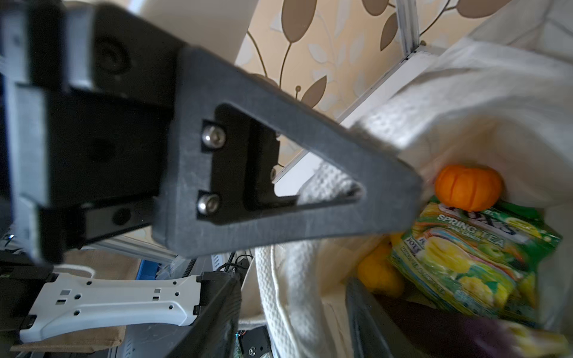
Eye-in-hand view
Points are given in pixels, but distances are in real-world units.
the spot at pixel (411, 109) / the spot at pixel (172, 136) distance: 7.8 centimeters
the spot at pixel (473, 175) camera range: 26.7 centimeters
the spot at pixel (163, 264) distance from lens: 70.7 centimeters
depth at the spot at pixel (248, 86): 6.3 centimeters
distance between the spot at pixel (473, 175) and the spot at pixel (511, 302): 14.0 centimeters
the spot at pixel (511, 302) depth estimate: 22.3 centimeters
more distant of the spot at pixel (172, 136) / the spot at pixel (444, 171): the spot at pixel (444, 171)
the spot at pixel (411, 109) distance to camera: 6.1 centimeters
